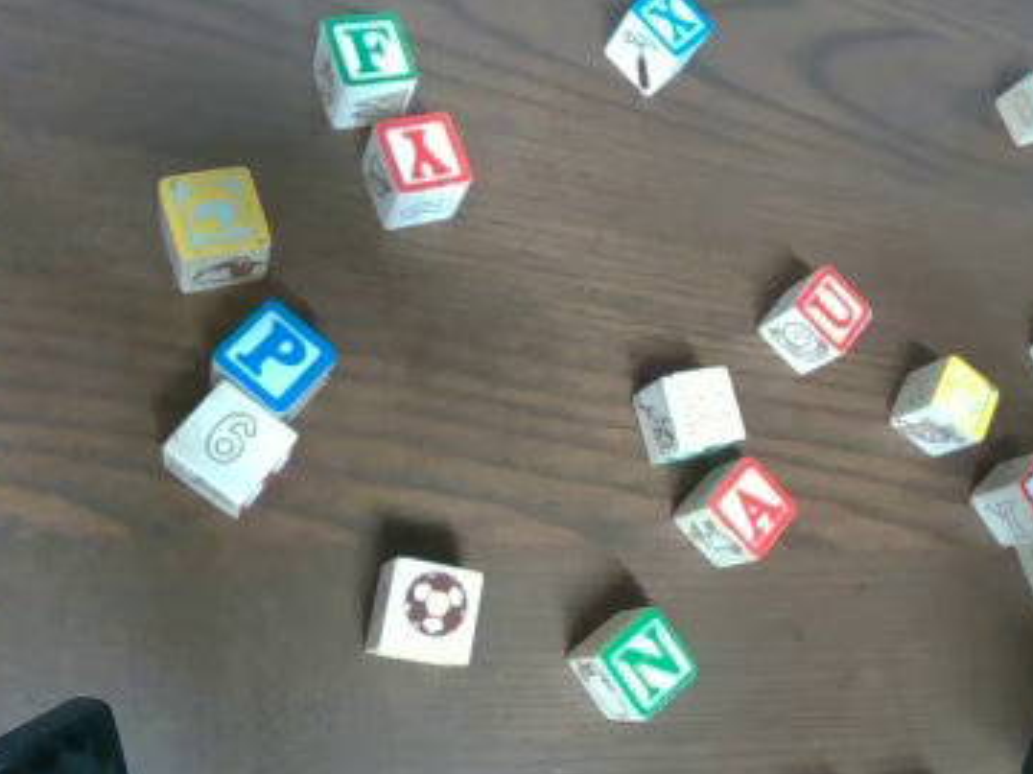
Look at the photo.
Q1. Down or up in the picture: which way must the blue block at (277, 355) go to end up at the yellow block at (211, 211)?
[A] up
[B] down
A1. [A]

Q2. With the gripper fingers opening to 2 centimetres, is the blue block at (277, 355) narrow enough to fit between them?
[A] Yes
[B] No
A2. [B]

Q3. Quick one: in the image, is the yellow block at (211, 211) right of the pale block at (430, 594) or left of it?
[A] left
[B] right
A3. [A]

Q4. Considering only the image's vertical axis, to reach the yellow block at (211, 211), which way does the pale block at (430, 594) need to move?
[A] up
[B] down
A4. [A]

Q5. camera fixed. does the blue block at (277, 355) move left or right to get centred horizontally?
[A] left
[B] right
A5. [B]

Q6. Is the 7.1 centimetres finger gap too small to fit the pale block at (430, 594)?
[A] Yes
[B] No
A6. [B]

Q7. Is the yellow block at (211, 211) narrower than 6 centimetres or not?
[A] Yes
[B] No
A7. [A]

